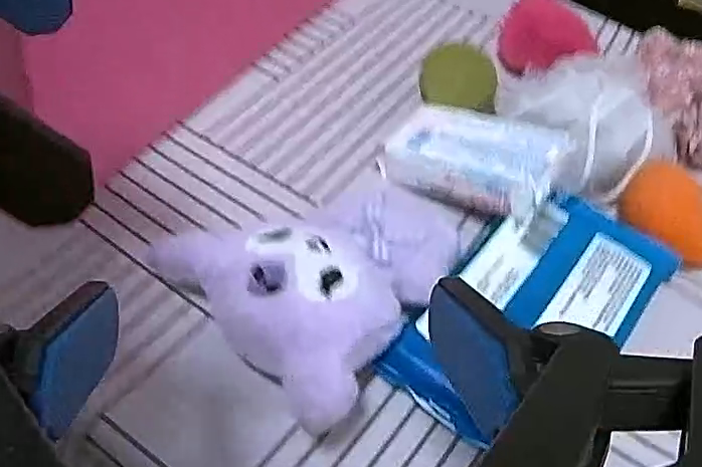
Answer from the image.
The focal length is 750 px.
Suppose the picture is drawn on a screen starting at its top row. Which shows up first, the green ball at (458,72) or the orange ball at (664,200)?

the green ball

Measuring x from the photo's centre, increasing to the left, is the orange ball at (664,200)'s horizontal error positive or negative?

negative

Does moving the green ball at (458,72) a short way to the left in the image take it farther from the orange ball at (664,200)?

yes

